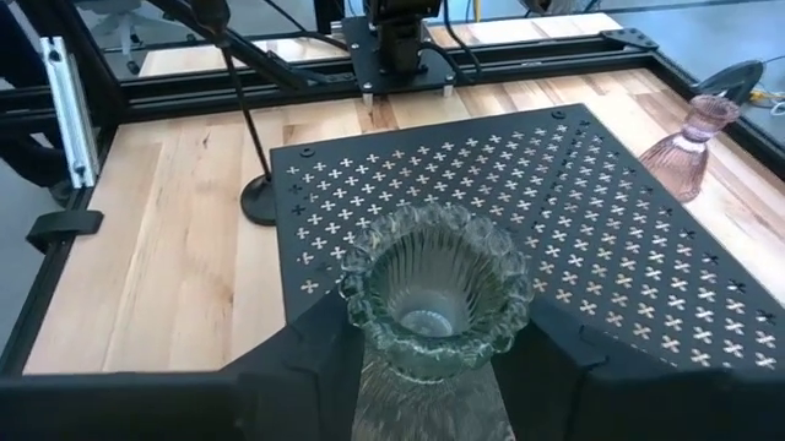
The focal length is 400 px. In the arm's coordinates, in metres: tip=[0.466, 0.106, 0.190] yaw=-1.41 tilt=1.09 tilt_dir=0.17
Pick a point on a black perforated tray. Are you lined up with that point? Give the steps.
Black perforated tray: pixel (631, 267)
Spot straight below the gripper: (428, 290)
Gap right in the image ≈ 0.106 m
Gap up in the image ≈ 0.054 m
Image right, in the arm's axes = (cos(yaw), sin(yaw)) = (cos(-1.41), sin(-1.41)) = (0.160, -0.987)
Image up, in the arm's axes = (-sin(yaw), cos(yaw)) = (0.987, 0.160)
Move = gap right × image right + gap up × image up = 0.106 × (0.160, -0.987) + 0.054 × (0.987, 0.160) = (0.070, -0.096) m
New position = tip + move = (0.466, 0.106) + (0.070, -0.096) = (0.536, 0.010) m
Distance to move = √(0.070² + (-0.096)²) = 0.119 m
Lined up (within 0.02 m)? 0.119 ≥ 0.02, so no
